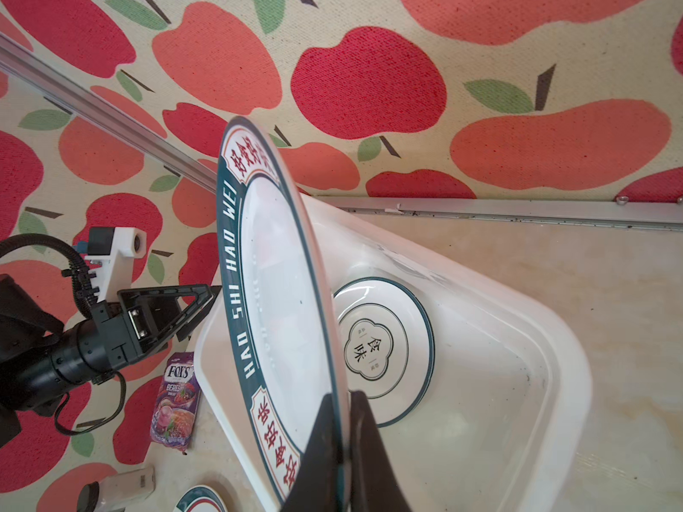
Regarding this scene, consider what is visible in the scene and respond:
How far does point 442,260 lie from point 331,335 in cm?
16.6

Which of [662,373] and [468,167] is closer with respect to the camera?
[662,373]

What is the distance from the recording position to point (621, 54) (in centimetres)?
20.2

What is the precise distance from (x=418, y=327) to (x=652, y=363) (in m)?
0.22

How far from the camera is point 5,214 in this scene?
0.46 metres

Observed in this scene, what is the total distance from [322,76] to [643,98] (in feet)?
0.94

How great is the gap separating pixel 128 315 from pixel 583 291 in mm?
467

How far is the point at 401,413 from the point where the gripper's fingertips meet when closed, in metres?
0.28

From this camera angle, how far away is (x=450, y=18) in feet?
0.71

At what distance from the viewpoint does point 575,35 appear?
0.20m

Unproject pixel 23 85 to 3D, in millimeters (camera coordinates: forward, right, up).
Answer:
(456, -515, 259)

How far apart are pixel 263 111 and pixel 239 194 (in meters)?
0.29

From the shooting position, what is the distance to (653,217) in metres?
0.30

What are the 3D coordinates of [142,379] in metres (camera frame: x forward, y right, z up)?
(0.657, -0.447, -0.260)

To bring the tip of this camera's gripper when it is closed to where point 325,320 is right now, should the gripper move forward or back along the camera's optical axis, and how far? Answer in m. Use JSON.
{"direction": "back", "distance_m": 0.022}

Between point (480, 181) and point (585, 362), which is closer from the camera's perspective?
point (585, 362)

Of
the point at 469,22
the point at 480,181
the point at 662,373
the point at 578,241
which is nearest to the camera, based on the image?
the point at 469,22

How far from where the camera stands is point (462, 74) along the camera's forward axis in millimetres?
256

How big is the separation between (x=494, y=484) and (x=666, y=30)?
38.3cm

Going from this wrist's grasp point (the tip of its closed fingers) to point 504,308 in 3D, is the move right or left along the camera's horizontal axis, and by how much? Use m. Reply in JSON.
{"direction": "right", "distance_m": 0.107}

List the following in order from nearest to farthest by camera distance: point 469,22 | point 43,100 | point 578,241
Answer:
point 469,22, point 578,241, point 43,100

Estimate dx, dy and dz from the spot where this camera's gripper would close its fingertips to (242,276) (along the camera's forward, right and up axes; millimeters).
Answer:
(97, -66, 34)

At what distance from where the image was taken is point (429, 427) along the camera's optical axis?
0.34 metres

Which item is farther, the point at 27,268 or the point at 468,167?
the point at 27,268

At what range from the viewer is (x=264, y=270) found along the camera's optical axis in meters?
0.17

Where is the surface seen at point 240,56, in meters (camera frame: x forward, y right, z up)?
(0.321, -0.116, 0.215)

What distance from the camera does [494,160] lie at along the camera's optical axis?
34.1 centimetres
